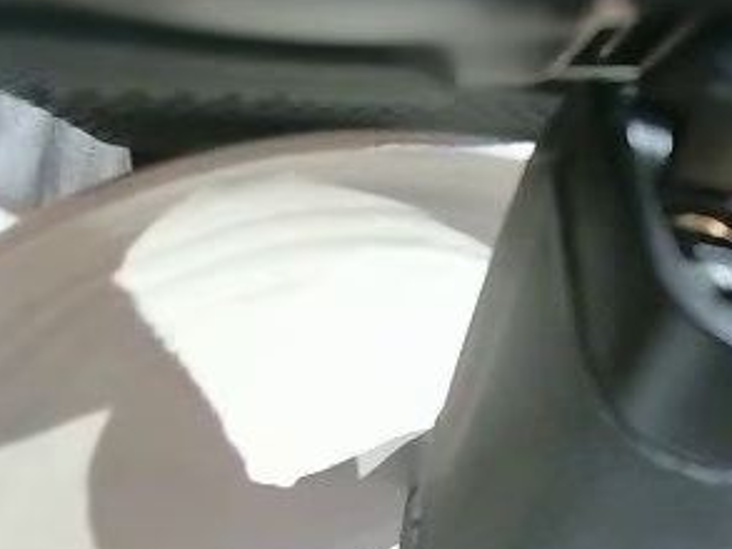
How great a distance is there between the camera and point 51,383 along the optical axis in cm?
12.5

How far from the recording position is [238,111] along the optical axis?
0.09 meters

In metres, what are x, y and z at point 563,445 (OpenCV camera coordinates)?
(0.015, 0.013, 0.057)

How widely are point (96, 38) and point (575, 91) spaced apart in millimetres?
36

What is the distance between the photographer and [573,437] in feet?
0.18

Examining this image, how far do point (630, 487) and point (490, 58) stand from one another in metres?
0.03

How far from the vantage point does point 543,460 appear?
0.194 feet

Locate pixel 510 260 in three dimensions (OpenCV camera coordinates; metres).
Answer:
(0.012, -0.001, 0.064)

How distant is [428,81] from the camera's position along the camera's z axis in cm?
6.3

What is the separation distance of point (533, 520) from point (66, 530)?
0.344 feet

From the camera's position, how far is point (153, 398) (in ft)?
0.44

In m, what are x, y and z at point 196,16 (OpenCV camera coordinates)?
(-0.011, -0.017, 0.056)

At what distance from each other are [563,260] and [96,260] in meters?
0.08

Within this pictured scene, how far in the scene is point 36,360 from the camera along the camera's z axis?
0.12 meters

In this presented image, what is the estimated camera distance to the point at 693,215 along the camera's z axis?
5.9 centimetres

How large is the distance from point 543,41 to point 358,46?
1.3cm

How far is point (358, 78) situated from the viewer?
0.209ft
